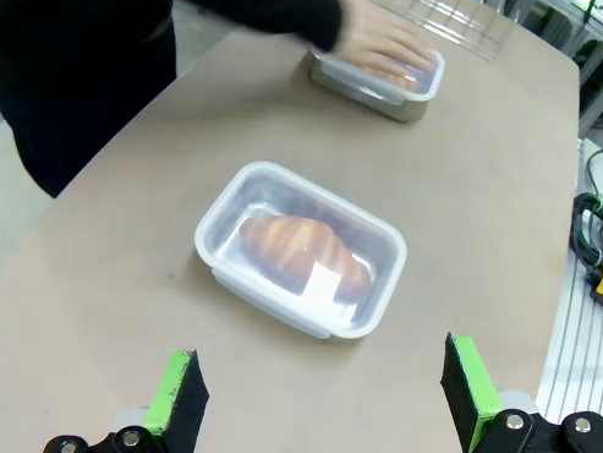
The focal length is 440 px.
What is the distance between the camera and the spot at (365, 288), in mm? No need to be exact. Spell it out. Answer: four hundred seventy-five millimetres
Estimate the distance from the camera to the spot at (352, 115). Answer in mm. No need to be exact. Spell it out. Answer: six hundred four millimetres
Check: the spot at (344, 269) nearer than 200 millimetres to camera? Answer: no
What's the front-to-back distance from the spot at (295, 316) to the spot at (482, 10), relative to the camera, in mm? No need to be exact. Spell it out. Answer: four hundred twenty-eight millimetres
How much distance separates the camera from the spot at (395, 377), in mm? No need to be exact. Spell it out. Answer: four hundred thirty-five millimetres
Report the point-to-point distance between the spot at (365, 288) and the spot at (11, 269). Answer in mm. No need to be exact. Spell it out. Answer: three hundred eighty-eight millimetres
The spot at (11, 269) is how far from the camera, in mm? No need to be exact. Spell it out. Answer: four hundred eight millimetres
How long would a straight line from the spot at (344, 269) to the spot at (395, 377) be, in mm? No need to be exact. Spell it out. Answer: one hundred twenty-five millimetres
